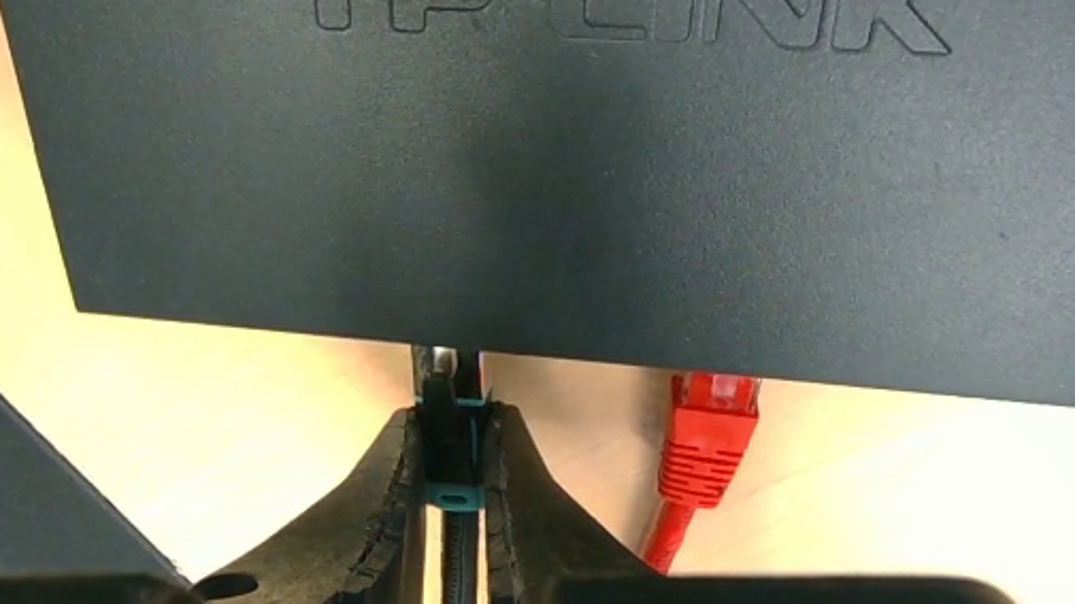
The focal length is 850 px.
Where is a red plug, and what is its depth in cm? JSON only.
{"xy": [714, 413], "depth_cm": 14.2}
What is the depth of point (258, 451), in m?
0.175
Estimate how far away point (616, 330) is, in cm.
11.5
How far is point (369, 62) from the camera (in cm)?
10.5
